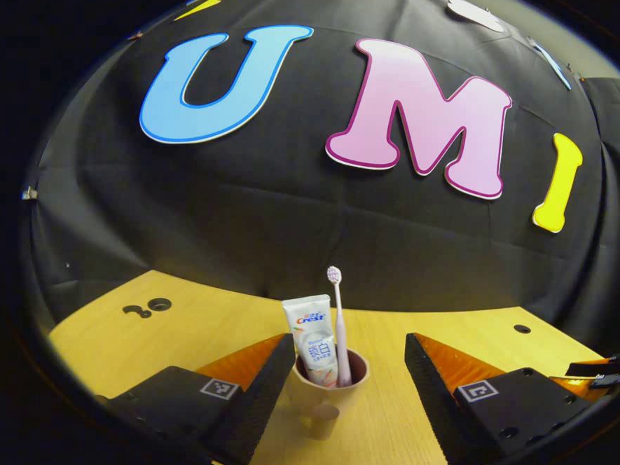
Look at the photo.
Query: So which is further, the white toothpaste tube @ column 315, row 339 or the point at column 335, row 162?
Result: The point at column 335, row 162.
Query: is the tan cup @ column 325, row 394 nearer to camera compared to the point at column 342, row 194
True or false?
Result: True.
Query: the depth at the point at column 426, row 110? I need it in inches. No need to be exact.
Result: 11 inches.
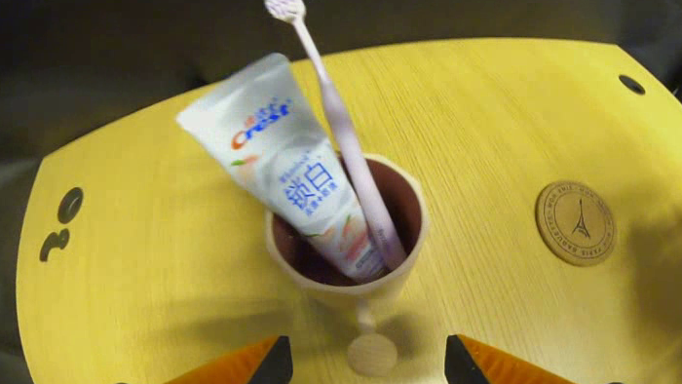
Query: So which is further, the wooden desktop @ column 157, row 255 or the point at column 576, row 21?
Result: The point at column 576, row 21.
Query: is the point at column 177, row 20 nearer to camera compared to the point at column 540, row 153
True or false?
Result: True.
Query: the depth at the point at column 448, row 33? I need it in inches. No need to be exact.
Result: 14 inches.
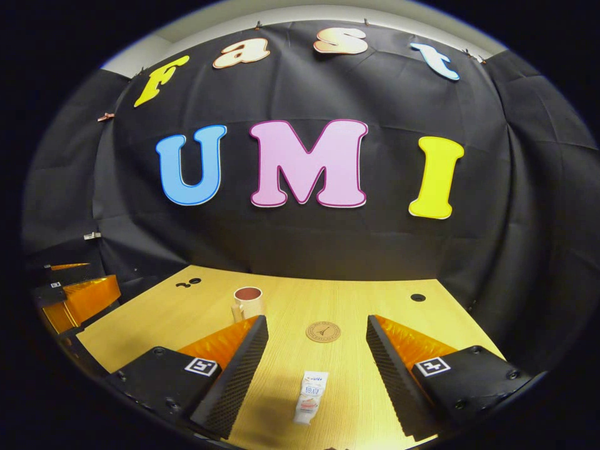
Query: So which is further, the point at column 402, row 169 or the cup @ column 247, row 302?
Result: The point at column 402, row 169.
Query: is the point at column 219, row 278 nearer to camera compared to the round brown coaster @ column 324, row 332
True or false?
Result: False.
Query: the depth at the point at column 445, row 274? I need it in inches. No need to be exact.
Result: 25 inches.
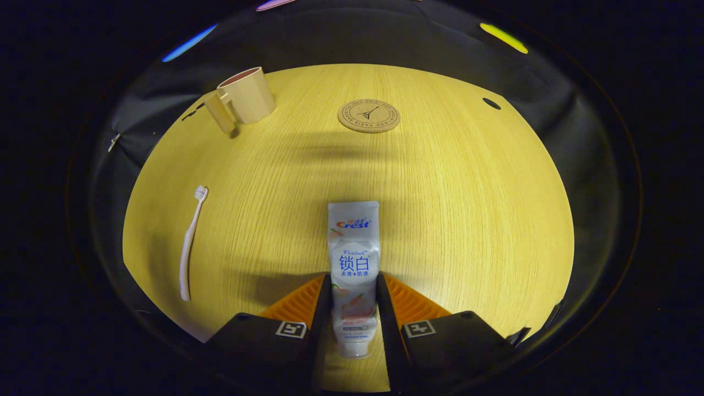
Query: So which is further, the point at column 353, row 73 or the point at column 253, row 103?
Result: The point at column 353, row 73.
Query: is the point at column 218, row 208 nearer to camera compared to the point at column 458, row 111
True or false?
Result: True.
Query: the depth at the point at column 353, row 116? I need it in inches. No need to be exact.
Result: 9 inches.
